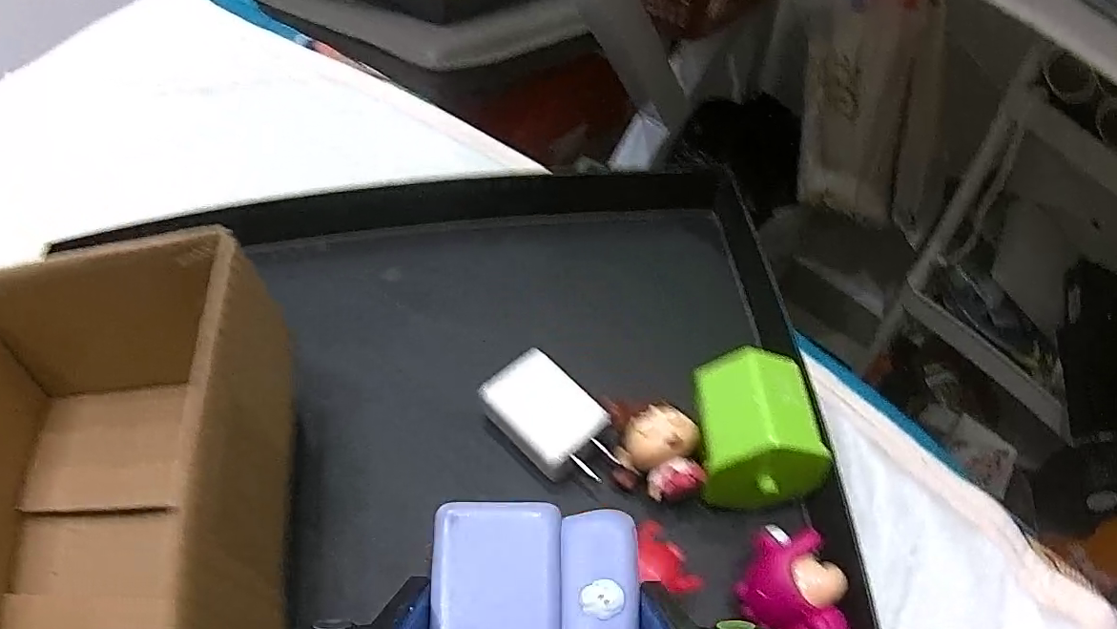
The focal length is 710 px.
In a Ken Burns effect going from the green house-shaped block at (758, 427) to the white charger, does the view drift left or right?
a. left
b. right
a

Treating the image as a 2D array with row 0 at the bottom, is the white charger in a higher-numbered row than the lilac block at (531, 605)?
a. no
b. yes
b

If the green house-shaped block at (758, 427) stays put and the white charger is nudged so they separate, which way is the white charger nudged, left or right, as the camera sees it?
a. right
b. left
b

